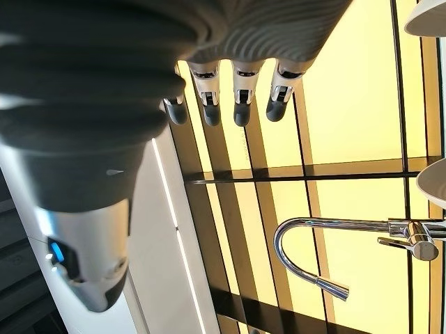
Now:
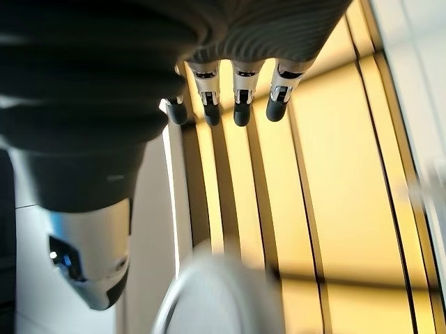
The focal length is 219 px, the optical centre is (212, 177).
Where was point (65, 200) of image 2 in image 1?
on the gripper
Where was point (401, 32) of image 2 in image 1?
out of view
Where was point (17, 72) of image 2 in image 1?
on the gripper
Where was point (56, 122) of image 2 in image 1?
on the gripper
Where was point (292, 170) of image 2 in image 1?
hidden
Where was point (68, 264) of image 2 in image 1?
on the gripper
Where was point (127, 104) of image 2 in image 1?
on the gripper
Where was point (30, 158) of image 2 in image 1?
on the gripper
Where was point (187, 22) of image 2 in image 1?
on the gripper
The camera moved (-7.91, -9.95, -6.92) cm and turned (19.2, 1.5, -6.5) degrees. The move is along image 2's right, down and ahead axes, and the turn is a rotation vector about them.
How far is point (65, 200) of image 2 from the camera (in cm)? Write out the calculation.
Same point in image 1: it moves with the camera, so can't triangulate
Depth by eye ≈ 5.3 cm
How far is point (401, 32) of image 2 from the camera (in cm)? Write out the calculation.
Same point in image 1: out of view, so can't triangulate
Depth by eye ≈ 63.1 cm
